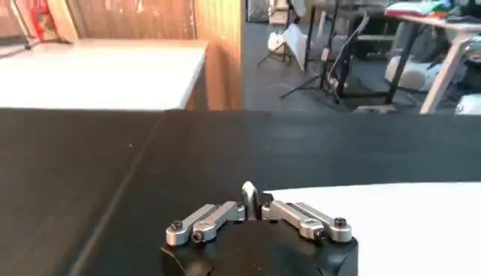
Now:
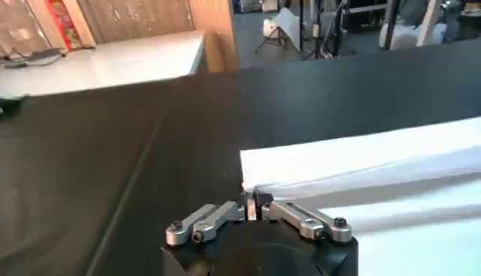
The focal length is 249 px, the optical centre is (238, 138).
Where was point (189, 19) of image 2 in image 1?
[191, 25]
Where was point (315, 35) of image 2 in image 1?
[324, 59]
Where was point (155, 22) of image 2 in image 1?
[153, 23]
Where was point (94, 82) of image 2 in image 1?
[49, 95]
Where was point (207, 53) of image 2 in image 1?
[207, 68]
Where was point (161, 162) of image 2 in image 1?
out of view
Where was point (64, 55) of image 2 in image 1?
[29, 47]
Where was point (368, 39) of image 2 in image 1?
[373, 68]
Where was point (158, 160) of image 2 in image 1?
out of view
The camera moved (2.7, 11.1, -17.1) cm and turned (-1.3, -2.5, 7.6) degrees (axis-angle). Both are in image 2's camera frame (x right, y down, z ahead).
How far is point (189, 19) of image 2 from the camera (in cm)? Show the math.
In image 1: (191, 25)
Lens distortion: small
With the camera's turn undone = (191, 25) rotated by (1.3, 2.5, -7.6) degrees = (187, 26)
Parallax in y = 26 − 19 = 7 px, too small to triangulate
Estimated depth ≈ 132.1 cm
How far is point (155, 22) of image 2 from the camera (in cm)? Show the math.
In image 1: (153, 23)
Lens distortion: small
With the camera's turn undone = (153, 23) rotated by (1.3, 2.5, -7.6) degrees = (149, 29)
Parallax in y = 29 − 22 = 7 px, too small to triangulate
Estimated depth ≈ 128.1 cm
